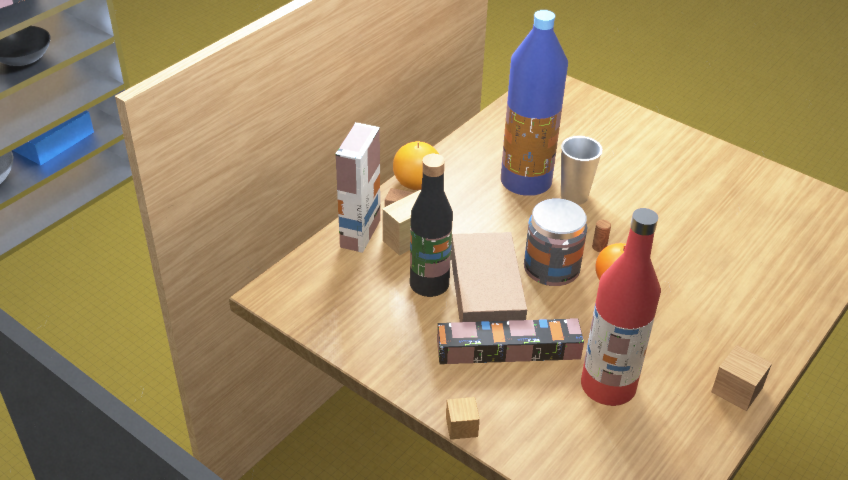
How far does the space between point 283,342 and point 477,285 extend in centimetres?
29.1

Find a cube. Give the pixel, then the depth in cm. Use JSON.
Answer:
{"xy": [462, 418], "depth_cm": 128.5}

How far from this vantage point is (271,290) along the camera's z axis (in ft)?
4.93

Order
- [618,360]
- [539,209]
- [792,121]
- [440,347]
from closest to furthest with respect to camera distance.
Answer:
1. [618,360]
2. [440,347]
3. [539,209]
4. [792,121]

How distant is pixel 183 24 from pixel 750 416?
2.56m

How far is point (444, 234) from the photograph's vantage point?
1425 millimetres

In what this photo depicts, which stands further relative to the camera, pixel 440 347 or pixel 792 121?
pixel 792 121

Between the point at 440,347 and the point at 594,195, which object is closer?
the point at 440,347

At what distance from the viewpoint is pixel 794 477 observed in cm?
207.0

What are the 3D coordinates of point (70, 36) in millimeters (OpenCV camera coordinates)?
(-867, -499, 2479)

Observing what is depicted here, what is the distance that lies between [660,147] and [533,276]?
43.1cm

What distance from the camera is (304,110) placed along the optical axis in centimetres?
168.4

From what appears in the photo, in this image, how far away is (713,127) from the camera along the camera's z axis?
2.99 meters

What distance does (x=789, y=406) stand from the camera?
7.247ft

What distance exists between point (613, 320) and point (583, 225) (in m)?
0.24

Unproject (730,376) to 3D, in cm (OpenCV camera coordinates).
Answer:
(40.5, 18.0, 133.6)

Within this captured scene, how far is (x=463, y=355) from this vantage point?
1391 mm

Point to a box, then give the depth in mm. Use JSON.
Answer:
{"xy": [487, 277], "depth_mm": 1460}

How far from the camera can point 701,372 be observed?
1.40 meters
